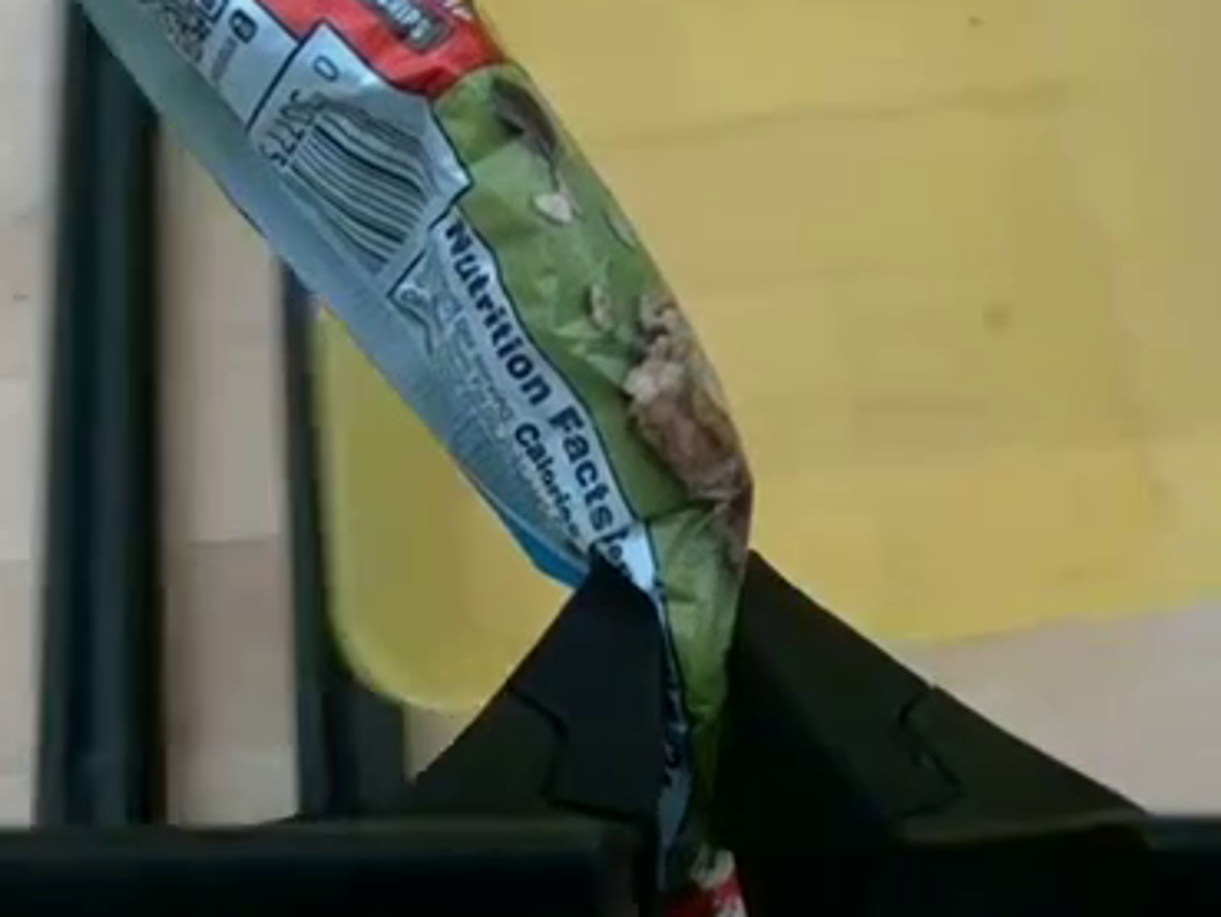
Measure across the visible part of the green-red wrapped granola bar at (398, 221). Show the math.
Actual size ~ 2.8 cm
Endpoints: (311, 289), (544, 109)
Size in pixels = sqrt((544 - 311)**2 + (289 - 109)**2) = 294 px
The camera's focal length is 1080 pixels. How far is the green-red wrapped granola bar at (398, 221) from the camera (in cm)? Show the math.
Distance from the camera = focal length * actual size / size in pixels = 1080 * 2.8 / 294 = 10.3 cm
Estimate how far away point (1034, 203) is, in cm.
26.8
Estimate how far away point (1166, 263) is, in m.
0.261
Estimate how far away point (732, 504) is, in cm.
9.2
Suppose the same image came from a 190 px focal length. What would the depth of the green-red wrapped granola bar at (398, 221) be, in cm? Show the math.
Distance from the camera = focal length * actual size / size in pixels = 190 * 2.8 / 294 = 1.8 cm
